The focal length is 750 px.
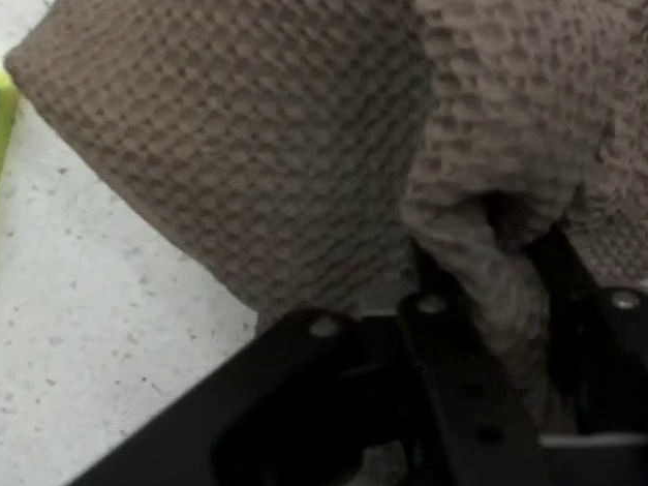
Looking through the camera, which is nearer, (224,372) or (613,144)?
(224,372)

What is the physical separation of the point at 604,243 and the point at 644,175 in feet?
0.062

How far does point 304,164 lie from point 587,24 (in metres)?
0.061

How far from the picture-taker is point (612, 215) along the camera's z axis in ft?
0.560

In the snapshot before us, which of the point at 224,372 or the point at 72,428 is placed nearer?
the point at 224,372

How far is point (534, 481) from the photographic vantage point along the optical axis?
80 mm

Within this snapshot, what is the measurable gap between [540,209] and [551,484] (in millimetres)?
73

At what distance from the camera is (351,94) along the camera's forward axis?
0.145 m

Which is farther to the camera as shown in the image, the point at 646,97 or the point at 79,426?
the point at 79,426

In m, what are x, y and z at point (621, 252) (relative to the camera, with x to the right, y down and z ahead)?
(0.071, 0.002, 0.179)

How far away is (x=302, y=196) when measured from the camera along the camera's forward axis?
156mm

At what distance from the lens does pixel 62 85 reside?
161 mm

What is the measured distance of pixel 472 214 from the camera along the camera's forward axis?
0.134 meters

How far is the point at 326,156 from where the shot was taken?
5.99 inches

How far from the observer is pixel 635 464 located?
0.298ft

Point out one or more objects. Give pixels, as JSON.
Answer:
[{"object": "brown towel", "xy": [301, 85]}]

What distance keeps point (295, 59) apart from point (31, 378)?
0.516 ft

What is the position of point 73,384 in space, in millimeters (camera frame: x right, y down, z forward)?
(-79, 44, 245)
